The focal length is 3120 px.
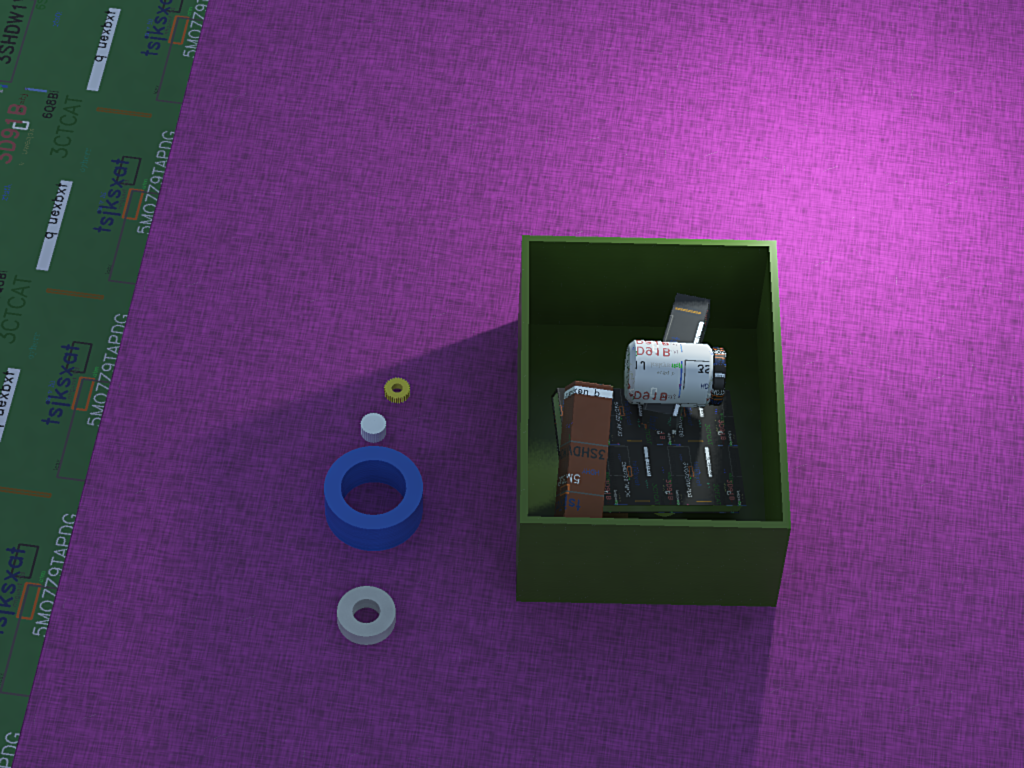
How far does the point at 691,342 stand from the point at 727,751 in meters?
0.488

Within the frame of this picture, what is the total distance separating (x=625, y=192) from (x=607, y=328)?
21.5 centimetres

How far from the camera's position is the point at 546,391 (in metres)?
3.747

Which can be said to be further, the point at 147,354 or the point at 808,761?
the point at 147,354

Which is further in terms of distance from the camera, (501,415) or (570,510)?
(501,415)

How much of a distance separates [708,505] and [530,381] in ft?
0.965

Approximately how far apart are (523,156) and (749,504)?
0.584m

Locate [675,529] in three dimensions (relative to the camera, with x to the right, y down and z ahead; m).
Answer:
(0.181, 0.161, 3.451)

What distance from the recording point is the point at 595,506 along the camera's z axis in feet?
11.518

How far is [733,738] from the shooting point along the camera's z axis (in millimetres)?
3488

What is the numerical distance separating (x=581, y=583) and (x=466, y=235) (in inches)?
21.55

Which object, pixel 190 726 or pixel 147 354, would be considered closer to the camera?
pixel 190 726

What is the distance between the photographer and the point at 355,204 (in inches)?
153.73

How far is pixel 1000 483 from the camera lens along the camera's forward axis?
369.2 centimetres

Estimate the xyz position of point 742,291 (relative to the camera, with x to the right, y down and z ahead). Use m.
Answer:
(0.277, -0.111, 3.745)

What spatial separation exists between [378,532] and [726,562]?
1.322ft

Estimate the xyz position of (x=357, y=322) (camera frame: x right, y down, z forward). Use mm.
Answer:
(-188, -75, 3801)

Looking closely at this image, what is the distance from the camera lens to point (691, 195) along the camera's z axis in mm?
3927

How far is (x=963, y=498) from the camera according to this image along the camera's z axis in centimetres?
367.9

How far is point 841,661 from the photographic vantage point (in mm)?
3548

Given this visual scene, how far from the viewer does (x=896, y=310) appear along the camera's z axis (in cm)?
383.3
